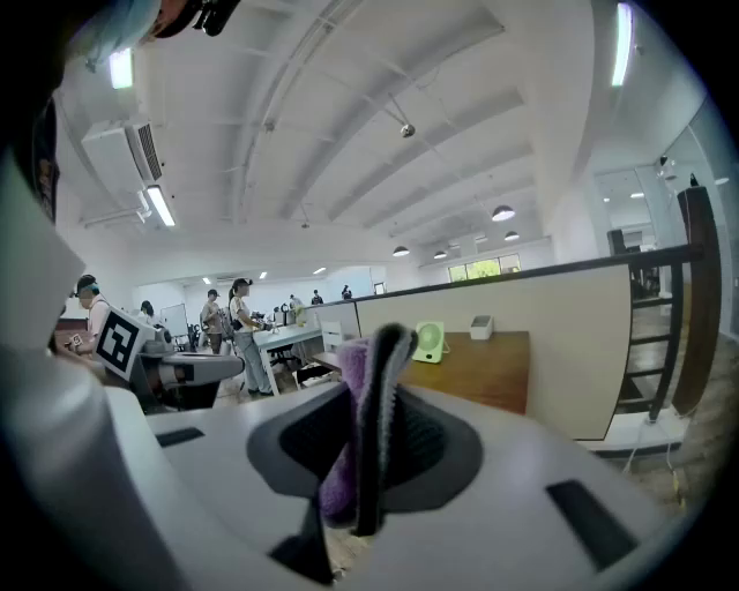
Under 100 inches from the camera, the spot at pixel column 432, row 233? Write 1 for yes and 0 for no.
0

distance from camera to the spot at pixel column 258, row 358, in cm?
193.2

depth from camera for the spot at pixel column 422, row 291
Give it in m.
1.064

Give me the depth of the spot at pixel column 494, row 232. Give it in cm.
503.6

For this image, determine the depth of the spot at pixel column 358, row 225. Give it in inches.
213.3

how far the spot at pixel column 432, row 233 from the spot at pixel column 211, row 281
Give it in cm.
728.6

